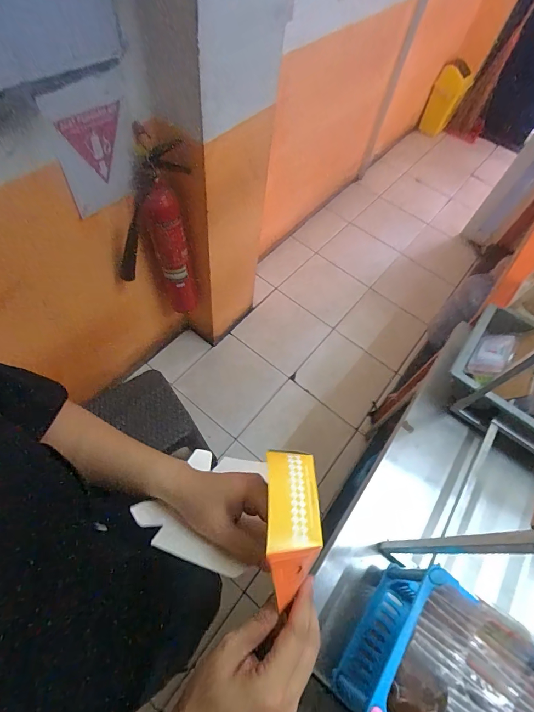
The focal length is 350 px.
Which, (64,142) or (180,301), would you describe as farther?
(180,301)

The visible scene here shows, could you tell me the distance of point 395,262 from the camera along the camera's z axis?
210.0cm

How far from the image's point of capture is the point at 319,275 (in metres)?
2.079

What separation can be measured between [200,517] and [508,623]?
0.426 m

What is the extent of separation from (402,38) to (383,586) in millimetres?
2146

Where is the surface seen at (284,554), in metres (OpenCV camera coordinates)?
(0.015, 0.162, 0.285)

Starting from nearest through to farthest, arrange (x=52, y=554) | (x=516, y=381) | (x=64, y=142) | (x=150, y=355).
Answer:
(x=52, y=554) → (x=516, y=381) → (x=64, y=142) → (x=150, y=355)

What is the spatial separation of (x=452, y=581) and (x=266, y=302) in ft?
5.250

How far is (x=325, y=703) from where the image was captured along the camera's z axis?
1.725 ft

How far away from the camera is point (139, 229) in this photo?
1.085 m

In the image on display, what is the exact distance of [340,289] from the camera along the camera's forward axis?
2030mm

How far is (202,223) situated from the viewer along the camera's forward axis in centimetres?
111.4

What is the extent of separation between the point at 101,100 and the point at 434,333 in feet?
5.789

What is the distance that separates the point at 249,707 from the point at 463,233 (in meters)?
2.575

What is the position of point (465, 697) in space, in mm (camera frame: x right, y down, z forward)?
(241, 413, 424)

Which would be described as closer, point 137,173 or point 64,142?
point 64,142

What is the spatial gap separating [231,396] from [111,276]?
0.764m

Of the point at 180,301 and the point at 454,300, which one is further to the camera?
the point at 454,300

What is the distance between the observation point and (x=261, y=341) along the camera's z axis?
71.68 inches

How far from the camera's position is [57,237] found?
1.017 metres

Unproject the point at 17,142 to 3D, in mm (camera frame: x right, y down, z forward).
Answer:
(-555, -475, 778)

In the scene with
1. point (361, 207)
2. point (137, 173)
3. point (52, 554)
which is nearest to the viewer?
point (52, 554)

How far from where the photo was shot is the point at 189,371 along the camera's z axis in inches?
65.84
